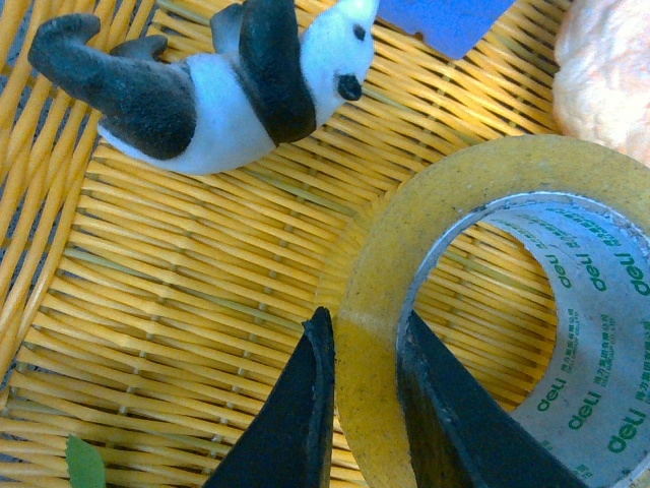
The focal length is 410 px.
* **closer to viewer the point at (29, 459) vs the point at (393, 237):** point at (393, 237)
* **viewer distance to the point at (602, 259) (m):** 0.121
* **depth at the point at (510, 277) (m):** 0.158
